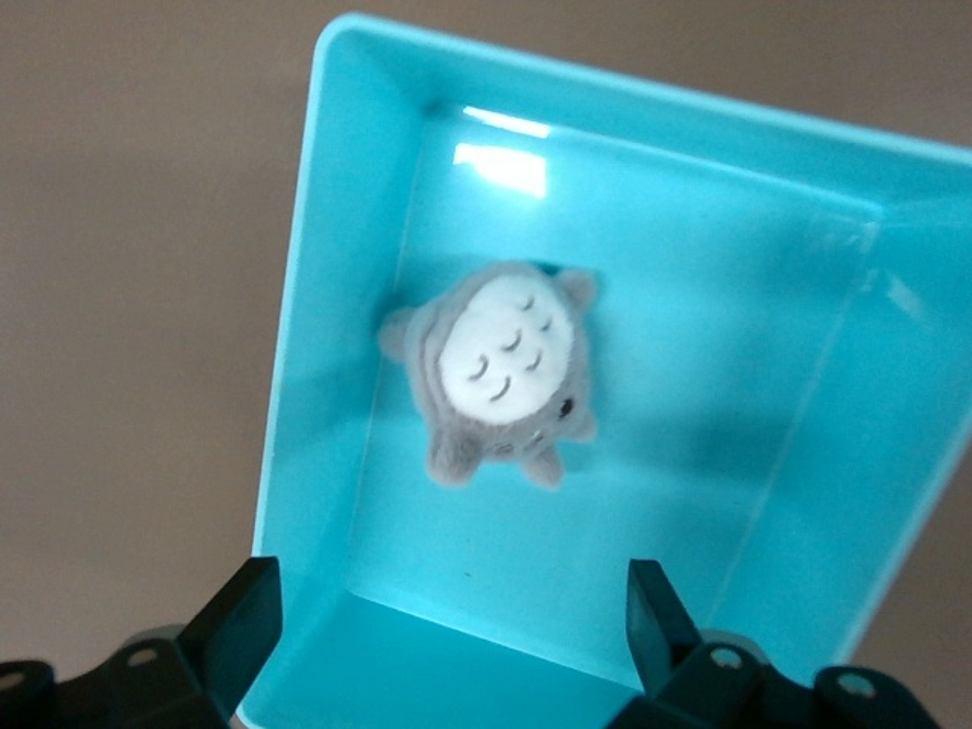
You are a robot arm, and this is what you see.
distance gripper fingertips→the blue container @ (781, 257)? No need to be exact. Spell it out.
Twenty-two centimetres.
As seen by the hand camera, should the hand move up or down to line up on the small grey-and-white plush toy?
Up.
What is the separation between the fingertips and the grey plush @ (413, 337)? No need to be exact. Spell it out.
Thirteen centimetres.
